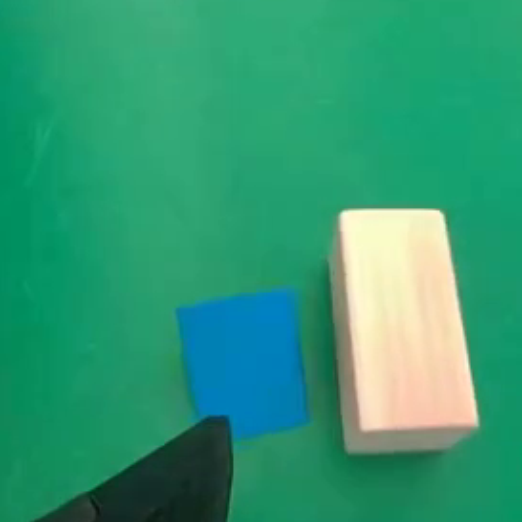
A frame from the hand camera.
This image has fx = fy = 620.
Operator: What width must the gripper clear to close on the blue block at pixel (238, 329) in centimeters?
Robot: 2.9 cm
Operator: Checking: how far is the blue block at pixel (238, 329) from my camera right now in centimeters?
Robot: 15.6 cm
